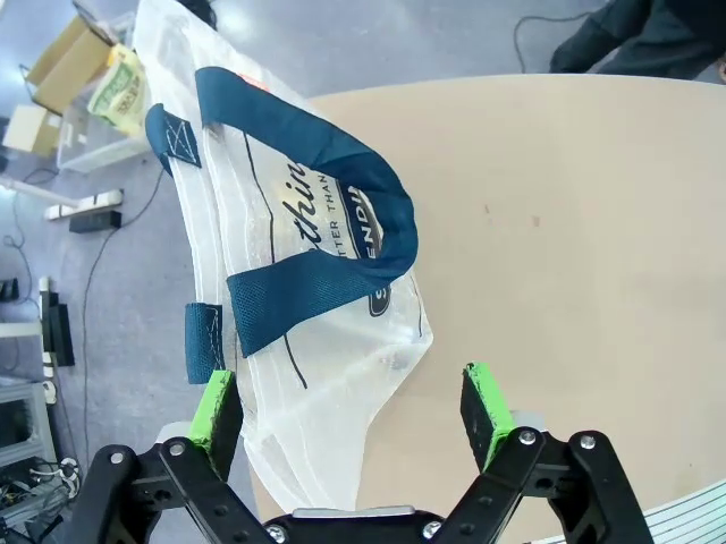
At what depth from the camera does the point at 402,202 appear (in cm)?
33.3

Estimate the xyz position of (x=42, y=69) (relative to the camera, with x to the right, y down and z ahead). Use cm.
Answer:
(-146.7, -95.3, 128.5)

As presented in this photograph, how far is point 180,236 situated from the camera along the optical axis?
1.46 meters

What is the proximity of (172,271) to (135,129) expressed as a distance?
0.58 m

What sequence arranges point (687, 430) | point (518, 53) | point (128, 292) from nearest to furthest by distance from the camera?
point (687, 430)
point (518, 53)
point (128, 292)

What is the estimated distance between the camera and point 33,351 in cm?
154.7

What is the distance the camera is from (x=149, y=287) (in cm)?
146.9

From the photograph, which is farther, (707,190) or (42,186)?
(42,186)

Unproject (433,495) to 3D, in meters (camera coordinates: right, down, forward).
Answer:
(0.086, 0.262, 0.439)

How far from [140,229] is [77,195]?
464mm

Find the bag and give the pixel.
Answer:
(297, 231)

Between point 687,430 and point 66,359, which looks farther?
point 66,359

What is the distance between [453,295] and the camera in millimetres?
449

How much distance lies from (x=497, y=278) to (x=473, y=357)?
9.3cm

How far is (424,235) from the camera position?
457 millimetres

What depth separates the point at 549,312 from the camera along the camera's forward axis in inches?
17.01

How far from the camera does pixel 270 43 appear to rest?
4.765 ft

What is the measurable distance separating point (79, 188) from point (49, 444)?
4.110ft
